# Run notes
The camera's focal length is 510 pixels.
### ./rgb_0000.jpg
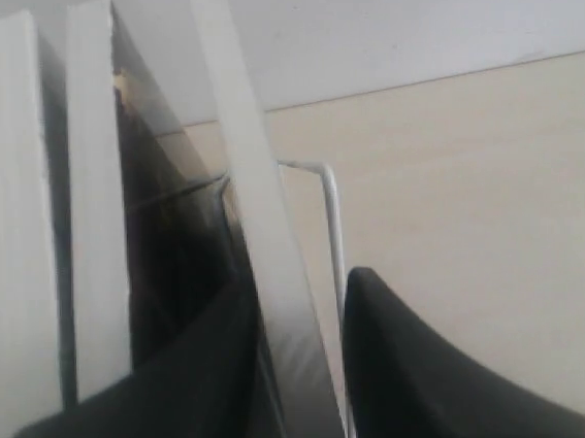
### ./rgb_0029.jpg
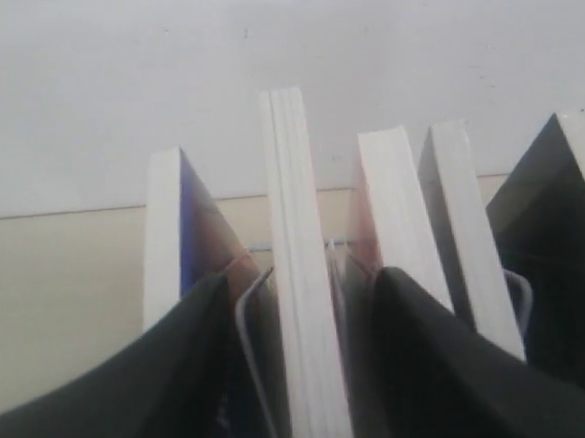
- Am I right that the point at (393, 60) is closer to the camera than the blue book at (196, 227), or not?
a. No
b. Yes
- a. No
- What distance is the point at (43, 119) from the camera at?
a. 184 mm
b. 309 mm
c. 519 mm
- b. 309 mm
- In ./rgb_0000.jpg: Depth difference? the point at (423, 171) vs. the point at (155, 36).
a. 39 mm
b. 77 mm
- b. 77 mm
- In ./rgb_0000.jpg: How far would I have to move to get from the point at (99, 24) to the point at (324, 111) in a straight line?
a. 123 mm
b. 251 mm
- b. 251 mm
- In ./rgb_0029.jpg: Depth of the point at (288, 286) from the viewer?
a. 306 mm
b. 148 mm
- b. 148 mm
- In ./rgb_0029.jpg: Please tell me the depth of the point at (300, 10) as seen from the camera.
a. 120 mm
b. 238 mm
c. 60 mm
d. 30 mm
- b. 238 mm
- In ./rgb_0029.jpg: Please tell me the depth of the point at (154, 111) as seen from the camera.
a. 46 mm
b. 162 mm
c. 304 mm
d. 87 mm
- c. 304 mm
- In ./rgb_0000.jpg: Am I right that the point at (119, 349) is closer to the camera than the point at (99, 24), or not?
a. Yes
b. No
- a. Yes
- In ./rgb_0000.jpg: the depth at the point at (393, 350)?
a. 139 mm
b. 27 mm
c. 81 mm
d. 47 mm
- c. 81 mm
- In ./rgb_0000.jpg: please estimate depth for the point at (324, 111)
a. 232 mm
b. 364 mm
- b. 364 mm
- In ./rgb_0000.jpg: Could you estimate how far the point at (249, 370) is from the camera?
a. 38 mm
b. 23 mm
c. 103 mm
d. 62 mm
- c. 103 mm
